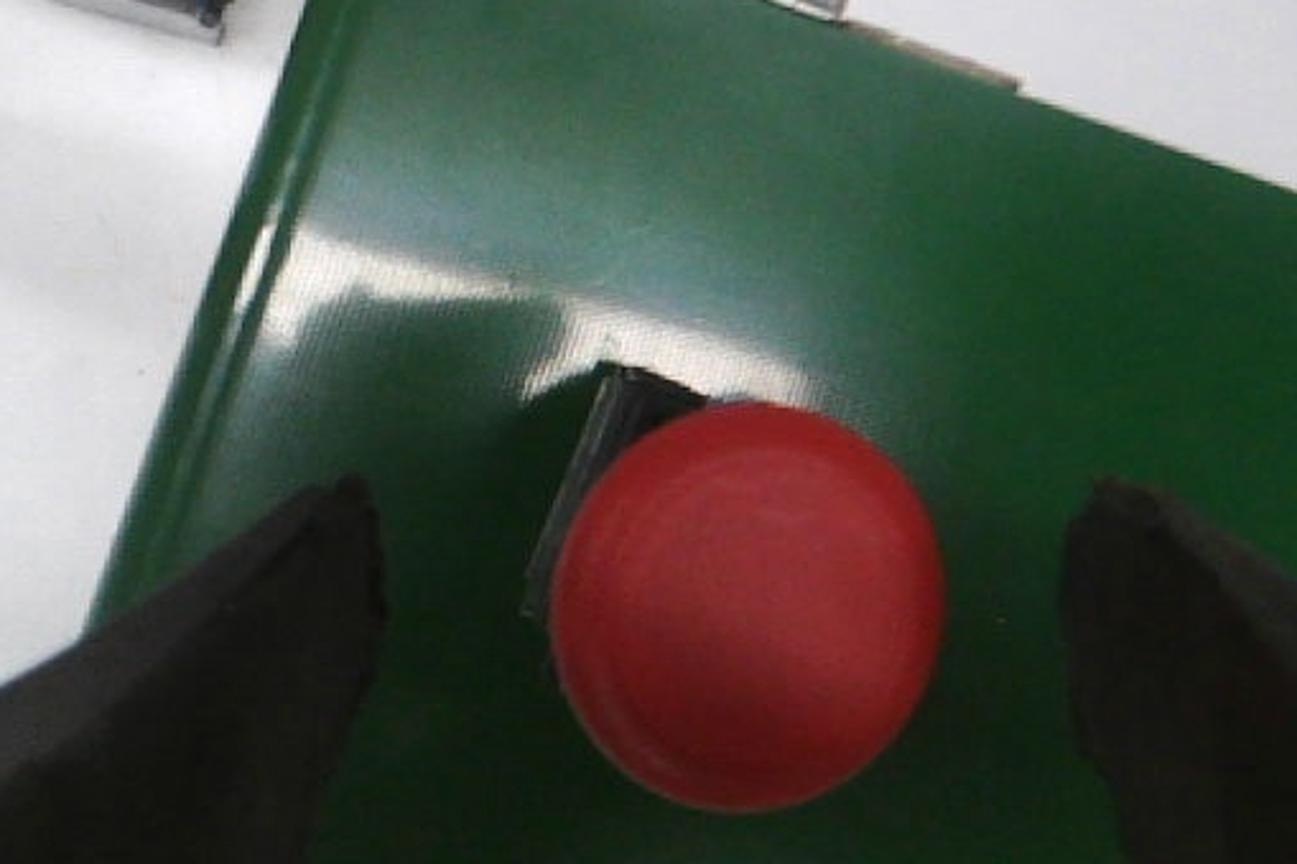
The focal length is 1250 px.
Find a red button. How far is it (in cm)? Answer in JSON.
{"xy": [745, 592], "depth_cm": 12.8}
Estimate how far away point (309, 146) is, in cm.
18.3
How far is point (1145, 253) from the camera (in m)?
0.207
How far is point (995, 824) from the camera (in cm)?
19.7
